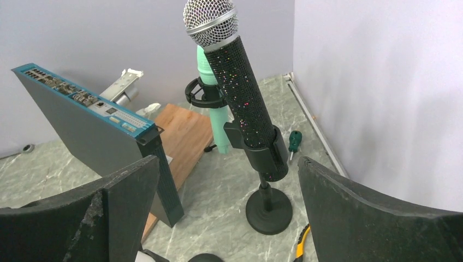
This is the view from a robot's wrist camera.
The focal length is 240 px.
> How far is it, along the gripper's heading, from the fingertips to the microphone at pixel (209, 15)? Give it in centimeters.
That'd be 12.1 centimeters.
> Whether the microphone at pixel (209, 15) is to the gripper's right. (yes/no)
no
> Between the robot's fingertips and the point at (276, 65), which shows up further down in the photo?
The robot's fingertips are further down in the photo.
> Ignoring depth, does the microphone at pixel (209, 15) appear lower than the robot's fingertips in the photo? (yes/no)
No.
